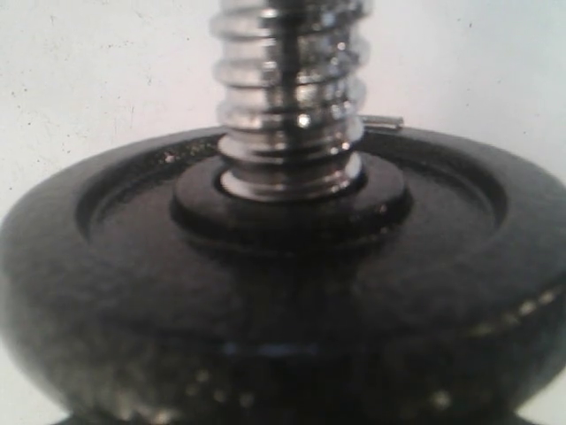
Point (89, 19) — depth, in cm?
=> 19.1 cm.
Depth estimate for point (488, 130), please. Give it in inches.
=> 7.2 in.
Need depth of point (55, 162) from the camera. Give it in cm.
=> 19.1 cm.
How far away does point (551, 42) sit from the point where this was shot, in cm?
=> 18.3 cm.
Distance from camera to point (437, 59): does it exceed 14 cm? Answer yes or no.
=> Yes.
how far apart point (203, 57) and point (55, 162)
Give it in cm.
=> 7.9 cm.
